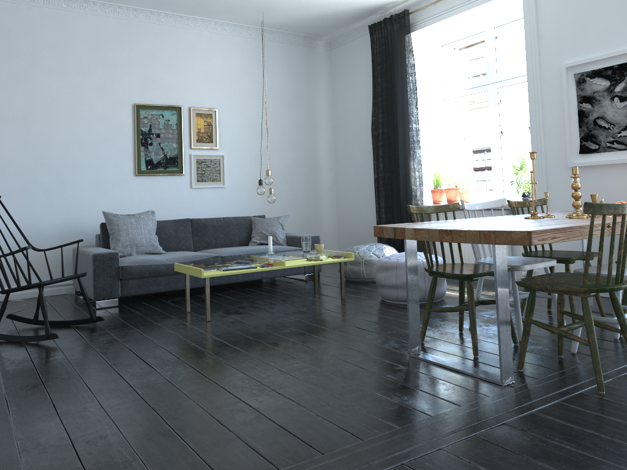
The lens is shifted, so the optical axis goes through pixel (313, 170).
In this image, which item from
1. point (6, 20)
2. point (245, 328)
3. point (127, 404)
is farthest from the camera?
point (6, 20)

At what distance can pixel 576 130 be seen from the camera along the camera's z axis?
458 cm

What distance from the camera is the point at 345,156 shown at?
24.0 feet

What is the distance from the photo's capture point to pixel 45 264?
5476 mm

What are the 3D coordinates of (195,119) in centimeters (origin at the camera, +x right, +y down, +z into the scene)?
(-141, -62, 645)

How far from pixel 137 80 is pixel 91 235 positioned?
70.4 inches

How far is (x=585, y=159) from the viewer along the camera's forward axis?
14.8 ft

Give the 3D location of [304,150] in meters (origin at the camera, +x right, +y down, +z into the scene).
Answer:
(-0.13, -0.27, 7.27)

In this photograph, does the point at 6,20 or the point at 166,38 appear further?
the point at 166,38

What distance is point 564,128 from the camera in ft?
15.3

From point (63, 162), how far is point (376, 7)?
3.89 metres

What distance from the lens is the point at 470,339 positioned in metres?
3.25

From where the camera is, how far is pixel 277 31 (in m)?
7.05

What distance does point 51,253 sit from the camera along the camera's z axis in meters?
5.51

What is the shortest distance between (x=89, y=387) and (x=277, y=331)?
1.30 metres

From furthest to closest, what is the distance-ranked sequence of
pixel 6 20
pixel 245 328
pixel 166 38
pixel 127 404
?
pixel 166 38, pixel 6 20, pixel 245 328, pixel 127 404

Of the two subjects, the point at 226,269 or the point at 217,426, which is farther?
the point at 226,269

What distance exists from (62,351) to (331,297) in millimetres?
2276

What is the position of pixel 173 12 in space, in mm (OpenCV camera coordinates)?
(-1620, -1833, 6245)

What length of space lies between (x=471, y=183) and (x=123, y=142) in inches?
155

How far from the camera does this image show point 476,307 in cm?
349

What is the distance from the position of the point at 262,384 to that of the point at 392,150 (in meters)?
4.08

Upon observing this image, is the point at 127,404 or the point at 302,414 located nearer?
the point at 302,414
